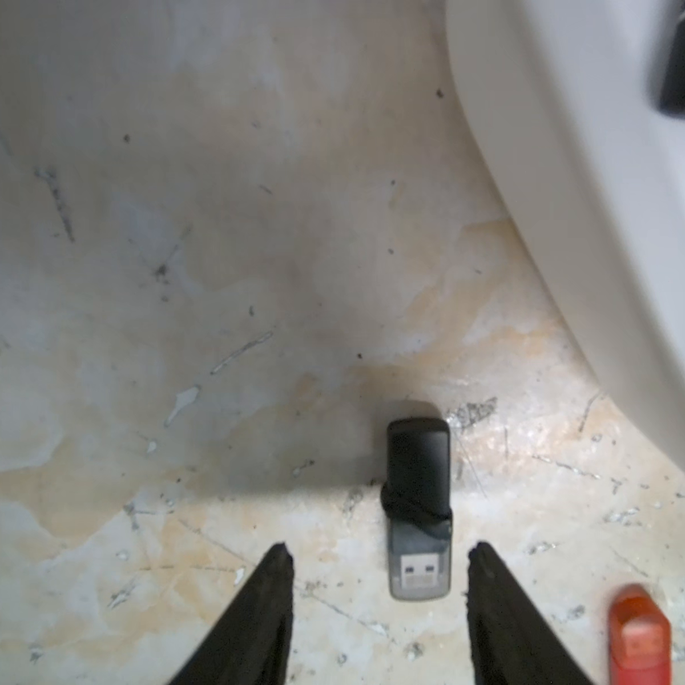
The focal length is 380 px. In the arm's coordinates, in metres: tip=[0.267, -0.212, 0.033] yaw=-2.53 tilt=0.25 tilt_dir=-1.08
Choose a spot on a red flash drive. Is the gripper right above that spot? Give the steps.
Red flash drive: pixel (637, 621)
Spot straight below the gripper: (392, 520)
Error right in the picture ≈ 0.078 m
Error up in the picture ≈ -0.039 m
Picture right, in the arm's axes = (cos(yaw), sin(yaw)) = (cos(-2.53), sin(-2.53)) = (-0.819, -0.574)
Picture up, in the arm's axes = (-sin(yaw), cos(yaw)) = (0.574, -0.819)
Move = error right × picture right + error up × picture up = 0.078 × (-0.819, -0.574) + (-0.039) × (0.574, -0.819) = (-0.086, -0.013) m
Target = tip + move = (0.267, -0.212) + (-0.086, -0.013) = (0.181, -0.225) m
Length of the move = √((-0.086)² + (-0.013)²) = 0.087 m
Lined up (within 0.02 m)? 0.087 ≥ 0.02, so no
